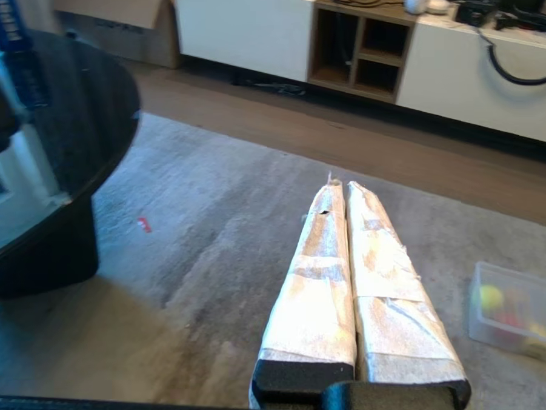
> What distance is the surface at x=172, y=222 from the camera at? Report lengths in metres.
about 1.10 meters
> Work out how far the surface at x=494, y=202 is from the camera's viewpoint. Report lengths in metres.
about 1.24 meters
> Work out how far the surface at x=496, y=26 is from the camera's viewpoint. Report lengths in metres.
about 1.29 meters
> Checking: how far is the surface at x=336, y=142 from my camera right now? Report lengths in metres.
about 1.48 meters
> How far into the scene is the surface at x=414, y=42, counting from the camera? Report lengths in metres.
about 1.35 meters
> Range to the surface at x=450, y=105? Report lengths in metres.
about 1.42 meters
